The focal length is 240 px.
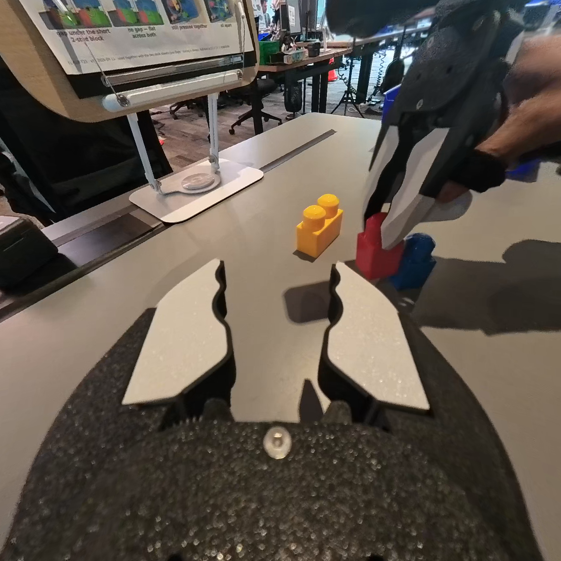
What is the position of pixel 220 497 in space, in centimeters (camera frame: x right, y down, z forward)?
(-1.1, 3.9, 4.2)

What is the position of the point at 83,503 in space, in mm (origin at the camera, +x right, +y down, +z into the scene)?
(-35, 39, 41)

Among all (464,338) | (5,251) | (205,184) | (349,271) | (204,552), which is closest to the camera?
(204,552)

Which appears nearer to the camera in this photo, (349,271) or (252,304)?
(349,271)

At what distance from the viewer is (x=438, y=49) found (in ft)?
0.520

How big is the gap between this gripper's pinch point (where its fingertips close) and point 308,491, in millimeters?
112

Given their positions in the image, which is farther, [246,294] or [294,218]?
[294,218]

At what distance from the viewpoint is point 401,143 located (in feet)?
0.625

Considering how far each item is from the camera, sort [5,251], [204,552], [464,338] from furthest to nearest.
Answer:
[5,251] > [464,338] > [204,552]

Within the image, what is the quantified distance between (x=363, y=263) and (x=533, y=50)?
0.173 m

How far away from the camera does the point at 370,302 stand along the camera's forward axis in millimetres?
96

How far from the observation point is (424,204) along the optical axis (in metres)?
0.171

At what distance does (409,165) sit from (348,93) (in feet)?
11.057

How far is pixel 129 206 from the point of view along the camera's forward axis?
42.2 cm

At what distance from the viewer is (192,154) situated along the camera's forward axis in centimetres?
265.6

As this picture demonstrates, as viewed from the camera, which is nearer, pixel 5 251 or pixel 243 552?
pixel 243 552

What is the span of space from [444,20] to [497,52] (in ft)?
0.164

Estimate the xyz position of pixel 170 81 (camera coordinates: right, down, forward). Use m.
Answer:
(-0.148, -0.267, 0.316)

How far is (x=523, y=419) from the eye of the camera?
17.4cm

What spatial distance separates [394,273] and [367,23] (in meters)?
0.187

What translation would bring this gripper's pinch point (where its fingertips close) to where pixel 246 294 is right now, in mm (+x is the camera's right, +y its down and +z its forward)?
(-38, 26, 126)

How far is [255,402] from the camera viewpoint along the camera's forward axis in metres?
0.192

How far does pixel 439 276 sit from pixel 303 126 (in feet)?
2.029

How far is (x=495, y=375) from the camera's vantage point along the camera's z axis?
196 millimetres

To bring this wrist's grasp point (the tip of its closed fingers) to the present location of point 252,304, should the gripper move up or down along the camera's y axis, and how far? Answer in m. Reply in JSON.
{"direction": "down", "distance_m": 0.036}

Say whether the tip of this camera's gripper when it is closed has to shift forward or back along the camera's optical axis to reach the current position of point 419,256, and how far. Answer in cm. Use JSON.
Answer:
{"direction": "forward", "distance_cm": 8.7}

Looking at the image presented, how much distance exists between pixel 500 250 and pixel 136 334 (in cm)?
39.3
